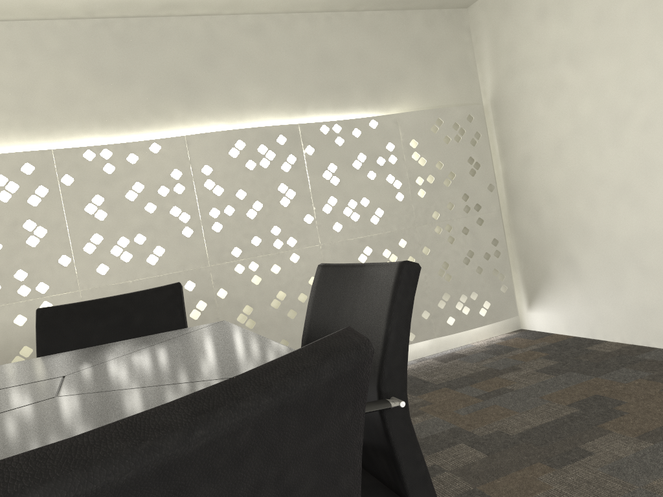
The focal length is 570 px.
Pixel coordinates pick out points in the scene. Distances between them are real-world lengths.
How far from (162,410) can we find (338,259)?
109 inches

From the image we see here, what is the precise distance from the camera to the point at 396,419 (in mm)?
930

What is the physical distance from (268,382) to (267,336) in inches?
103

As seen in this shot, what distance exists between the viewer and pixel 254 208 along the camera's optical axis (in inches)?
118

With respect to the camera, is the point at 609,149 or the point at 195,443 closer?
the point at 195,443

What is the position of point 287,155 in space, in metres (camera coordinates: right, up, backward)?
(-0.23, 0.49, -3.00)

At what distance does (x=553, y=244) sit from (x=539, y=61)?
100 centimetres

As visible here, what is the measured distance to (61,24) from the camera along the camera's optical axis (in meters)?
2.69

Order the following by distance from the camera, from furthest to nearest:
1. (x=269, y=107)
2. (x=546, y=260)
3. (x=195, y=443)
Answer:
(x=546, y=260), (x=269, y=107), (x=195, y=443)

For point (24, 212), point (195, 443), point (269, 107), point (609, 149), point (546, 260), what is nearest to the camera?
point (195, 443)

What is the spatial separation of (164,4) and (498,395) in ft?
7.73

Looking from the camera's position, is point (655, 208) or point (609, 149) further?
point (609, 149)

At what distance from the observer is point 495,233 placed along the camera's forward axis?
11.4ft

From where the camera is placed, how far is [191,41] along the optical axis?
9.55 feet

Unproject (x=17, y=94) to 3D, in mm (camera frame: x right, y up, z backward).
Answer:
(-1430, 700, -2612)

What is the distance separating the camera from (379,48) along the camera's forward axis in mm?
3305

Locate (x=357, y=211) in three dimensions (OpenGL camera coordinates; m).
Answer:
(0.14, 0.20, -3.13)

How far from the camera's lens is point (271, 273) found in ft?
9.73

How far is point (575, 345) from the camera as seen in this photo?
3009 mm

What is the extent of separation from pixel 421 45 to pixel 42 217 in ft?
7.48

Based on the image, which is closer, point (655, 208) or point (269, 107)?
point (655, 208)

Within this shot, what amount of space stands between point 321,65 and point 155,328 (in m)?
2.02

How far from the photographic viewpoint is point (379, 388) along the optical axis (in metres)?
0.93
